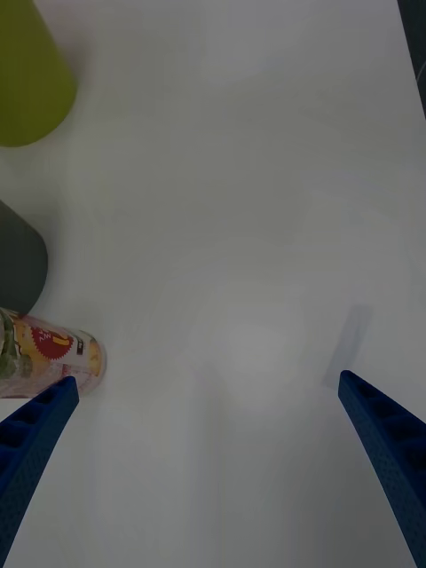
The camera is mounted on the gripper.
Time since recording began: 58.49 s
Depth estimate for the point located at 49,364, please. (in inches) Format: JSON
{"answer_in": 10.9}
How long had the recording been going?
It had been going for 58.49 s.
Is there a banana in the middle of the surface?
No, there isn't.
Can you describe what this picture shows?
A gripper with two blue fingers is over a mostly empty pale surface, with a green object, a dark gray object and a clear container with a colorful label along the left side.
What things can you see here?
A green rounded object, a dark gray rounded object, a clear container with a red and yellow label, a pale surface and two blue gripper fingers.
